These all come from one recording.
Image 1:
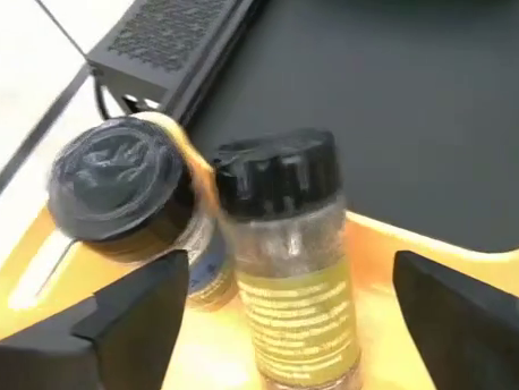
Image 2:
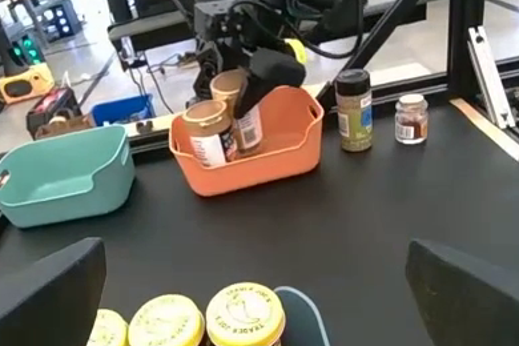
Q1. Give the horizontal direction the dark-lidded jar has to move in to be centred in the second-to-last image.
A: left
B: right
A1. B: right

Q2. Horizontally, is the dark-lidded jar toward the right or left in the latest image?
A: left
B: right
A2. B: right

